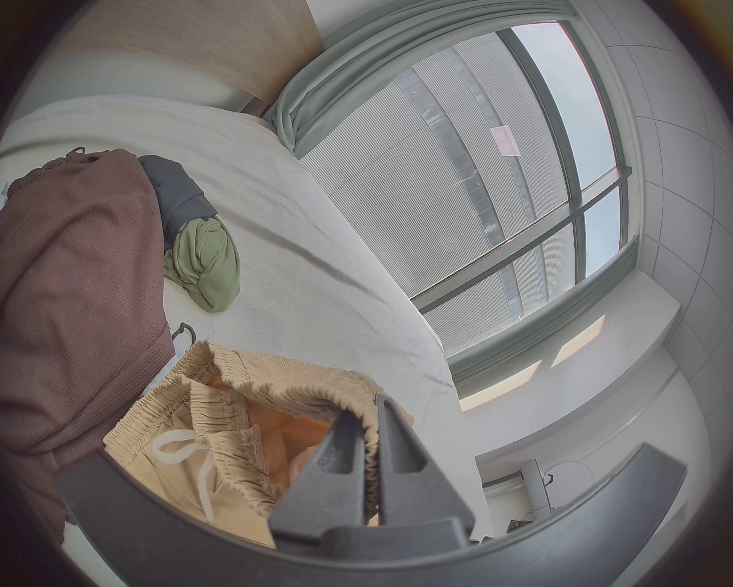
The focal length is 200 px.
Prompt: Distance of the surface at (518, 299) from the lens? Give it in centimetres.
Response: 146.7 centimetres

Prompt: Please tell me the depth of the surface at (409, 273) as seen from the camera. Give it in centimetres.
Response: 146.4 centimetres

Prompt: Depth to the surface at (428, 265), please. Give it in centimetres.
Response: 143.1 centimetres

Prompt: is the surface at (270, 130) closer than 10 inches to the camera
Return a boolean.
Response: False

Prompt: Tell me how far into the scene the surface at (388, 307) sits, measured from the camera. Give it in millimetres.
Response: 859 millimetres

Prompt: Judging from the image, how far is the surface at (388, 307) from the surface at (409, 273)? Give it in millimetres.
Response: 680 millimetres

